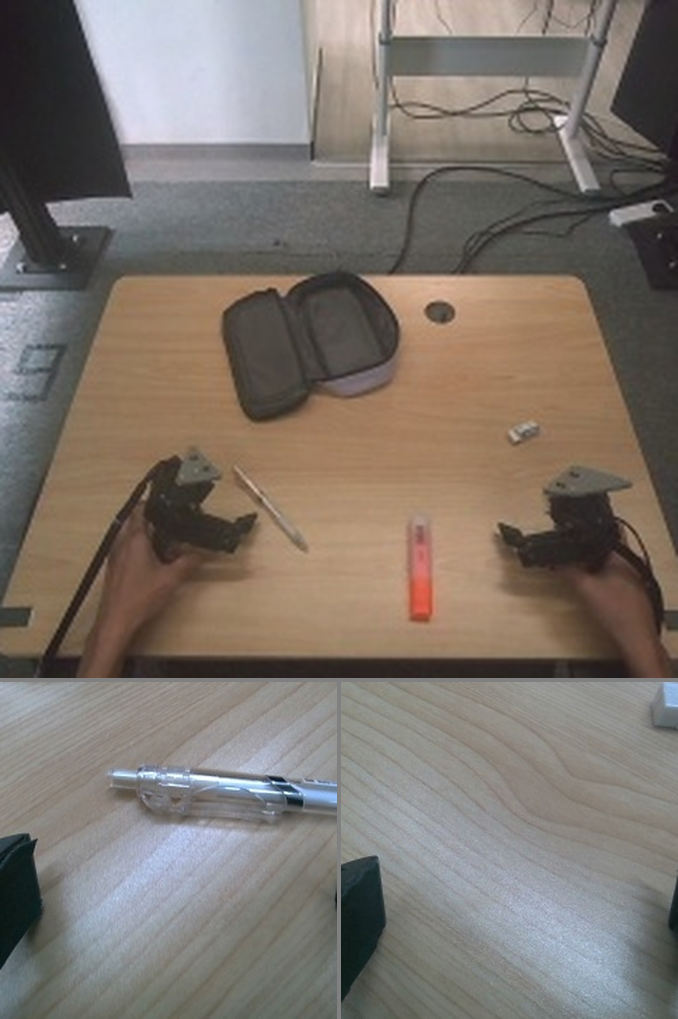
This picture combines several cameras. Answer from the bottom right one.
please estimate depth for the spot at (363, 769)
a. 0.125 metres
b. 0.229 metres
c. 0.068 metres
d. 0.037 metres
=> a
please estimate depth for the spot at (513, 920)
a. 0.098 metres
b. 0.155 metres
c. 0.063 metres
d. 0.243 metres
=> a
please estimate depth for the spot at (635, 1001)
a. 0.900 metres
b. 0.416 metres
c. 0.089 metres
d. 0.192 metres
=> c
please estimate depth for the spot at (511, 697)
a. 0.088 metres
b. 0.246 metres
c. 0.052 metres
d. 0.147 metres
=> d
please estimate depth for the spot at (435, 909)
a. 0.099 metres
b. 0.063 metres
=> a
please estimate depth for the spot at (639, 983)
a. 0.027 metres
b. 0.167 metres
c. 0.049 metres
d. 0.091 metres
=> d
Could you estimate how far the spot at (615, 748) is from the camera?
a. 0.346 metres
b. 0.133 metres
c. 0.558 metres
d. 0.214 metres
=> b
